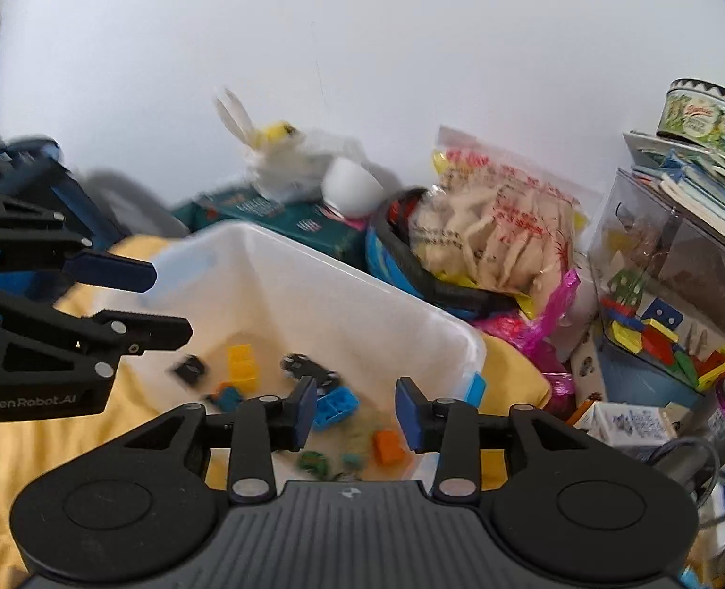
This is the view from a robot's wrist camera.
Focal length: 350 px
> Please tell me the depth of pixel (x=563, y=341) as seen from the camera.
From the lens, pixel (x=563, y=341) is about 47.3 centimetres away.
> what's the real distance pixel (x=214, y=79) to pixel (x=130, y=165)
The segment joining pixel (x=214, y=79) and pixel (x=130, y=165) has a length of 39.2 centimetres.
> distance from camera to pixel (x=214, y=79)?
The camera is separated from pixel (x=214, y=79) by 57.4 centimetres.
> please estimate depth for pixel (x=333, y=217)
Pixel (x=333, y=217) lies at roughly 51.8 centimetres from the camera.
